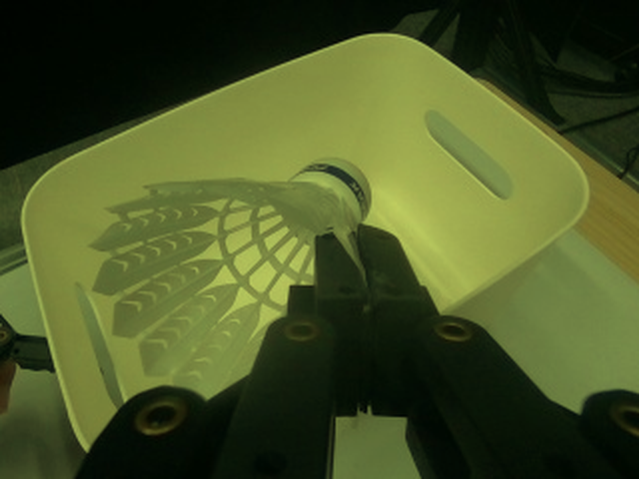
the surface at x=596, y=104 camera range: 1.376 metres
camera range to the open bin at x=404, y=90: 0.310 metres
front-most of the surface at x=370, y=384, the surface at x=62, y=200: the surface at x=370, y=384
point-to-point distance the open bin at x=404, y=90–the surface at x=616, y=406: 0.284 metres
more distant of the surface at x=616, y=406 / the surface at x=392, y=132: the surface at x=392, y=132
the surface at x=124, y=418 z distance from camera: 0.056 metres
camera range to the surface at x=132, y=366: 0.246 metres
